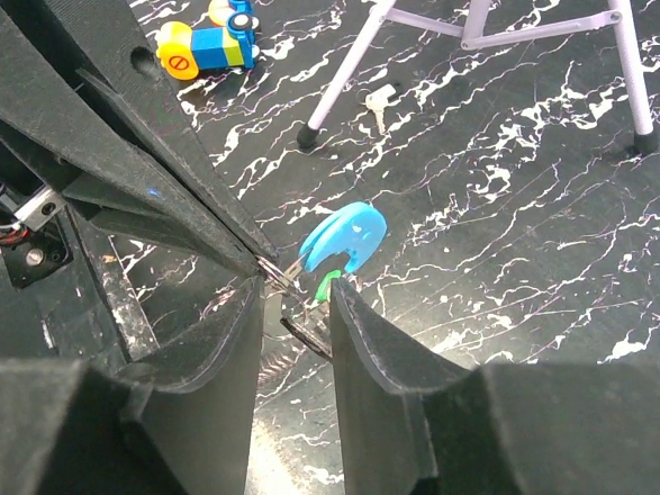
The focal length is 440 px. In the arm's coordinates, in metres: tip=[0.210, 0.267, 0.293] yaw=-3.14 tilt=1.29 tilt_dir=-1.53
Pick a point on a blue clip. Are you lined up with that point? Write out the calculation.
Blue clip: pixel (353, 230)
Where the gripper would land if lowered straight down: (340, 377)
Offset right in the picture ≈ 0.020 m
Offset up in the picture ≈ 0.031 m
Picture right, in the arm's axes = (cos(yaw), sin(yaw)) = (cos(-3.14), sin(-3.14)) = (-1.000, -0.002)
Picture up, in the arm's axes = (-sin(yaw), cos(yaw)) = (0.002, -1.000)
Move = offset right × picture right + offset up × picture up = 0.020 × (-1.000, -0.002) + 0.031 × (0.002, -1.000) = (-0.020, -0.031) m
New position = tip + move = (0.210, 0.267) + (-0.020, -0.031) = (0.190, 0.236) m
Distance to move = √((-0.020)² + (-0.031)²) = 0.037 m
Lined up (within 0.02 m)? 0.037 ≥ 0.02, so no
